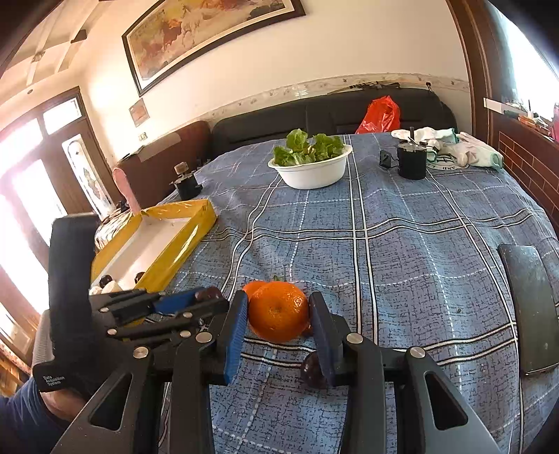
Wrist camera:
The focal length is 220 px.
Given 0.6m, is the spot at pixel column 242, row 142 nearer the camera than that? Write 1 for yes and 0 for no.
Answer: 0
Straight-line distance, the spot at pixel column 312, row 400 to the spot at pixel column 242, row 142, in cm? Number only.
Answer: 170.2
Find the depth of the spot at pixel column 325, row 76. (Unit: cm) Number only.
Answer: 121.3
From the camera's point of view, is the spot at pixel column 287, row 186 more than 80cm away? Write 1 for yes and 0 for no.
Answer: 0
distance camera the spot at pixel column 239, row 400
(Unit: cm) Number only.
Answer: 13.4
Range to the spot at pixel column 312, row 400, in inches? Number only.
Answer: 4.8
